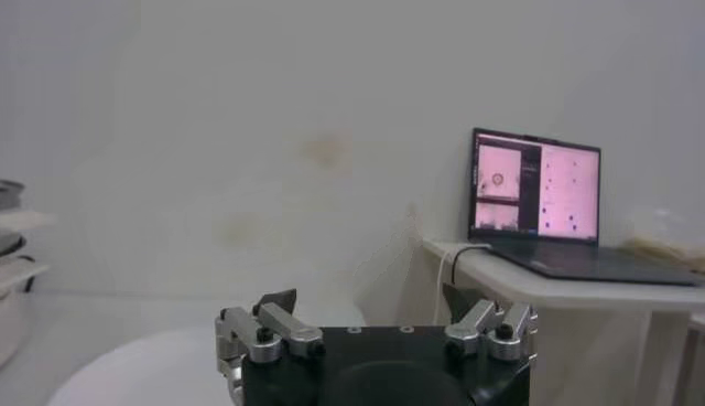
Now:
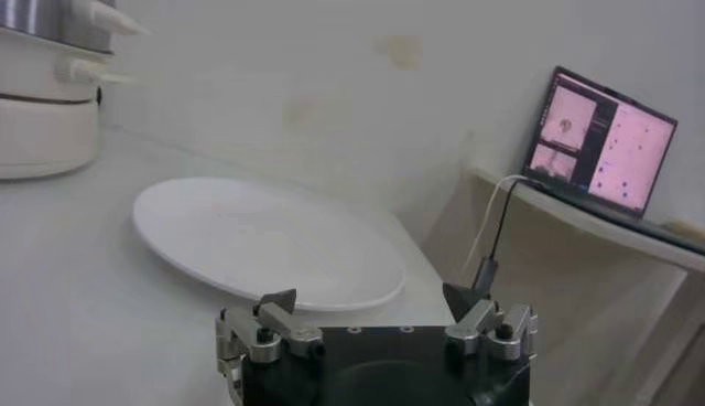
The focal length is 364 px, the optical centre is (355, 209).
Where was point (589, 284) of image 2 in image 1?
[571, 321]
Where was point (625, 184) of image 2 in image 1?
[571, 218]
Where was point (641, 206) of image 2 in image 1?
[593, 234]
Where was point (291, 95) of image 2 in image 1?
[226, 217]
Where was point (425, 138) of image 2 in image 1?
[368, 224]
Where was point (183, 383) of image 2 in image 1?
out of view
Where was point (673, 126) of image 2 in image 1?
[598, 153]
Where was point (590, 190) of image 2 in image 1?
[540, 232]
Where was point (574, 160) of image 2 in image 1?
[516, 208]
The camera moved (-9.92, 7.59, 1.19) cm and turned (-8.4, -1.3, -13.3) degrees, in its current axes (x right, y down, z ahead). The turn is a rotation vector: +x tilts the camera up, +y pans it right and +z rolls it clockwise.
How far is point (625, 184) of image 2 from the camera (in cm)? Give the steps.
Match in image 1: (571, 218)
Lens distortion: small
Corrected for the turn = (571, 218) rotated by (8.4, 1.3, 13.3) degrees = (580, 216)
Shift in x = 580 − 625 = -45 px
Pixels from centre = 580 − 355 = 225 px
Depth = (focal length × move right − pixels from centre × move ahead) / shift = (364 × (-9.92) − 225 × 1.19) / (-45) = (-3610.88 − 267.75) / (-45) = -3878.63 / (-45) = 86.2 cm
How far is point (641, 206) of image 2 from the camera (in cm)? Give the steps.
Match in image 1: (593, 234)
Lens distortion: small
Corrected for the turn = (593, 234) rotated by (8.4, 1.3, 13.3) degrees = (596, 236)
Shift in x = 596 − 641 = -45 px
Pixels from centre = 596 − 355 = 241 px
Depth = (focal length × move right − pixels from centre × move ahead) / shift = (364 × (-9.92) − 241 × 1.19) / (-45) = (-3610.88 − 286.79) / (-45) = -3897.67 / (-45) = 86.6 cm
